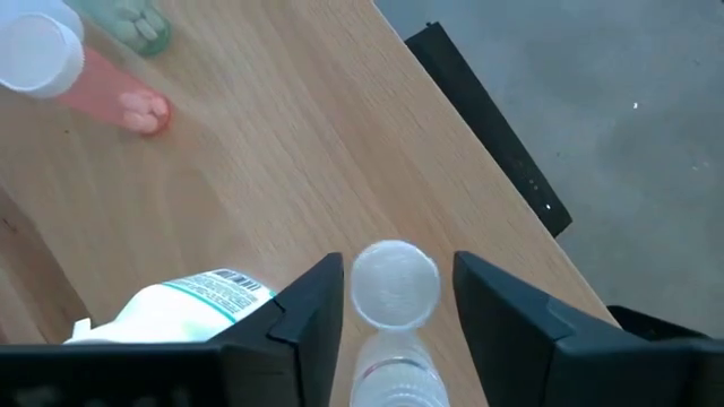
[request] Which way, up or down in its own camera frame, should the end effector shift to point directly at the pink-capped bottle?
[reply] Up
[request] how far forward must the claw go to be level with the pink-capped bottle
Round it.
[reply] 0.03 m
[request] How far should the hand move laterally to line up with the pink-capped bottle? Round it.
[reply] Left 0.11 m
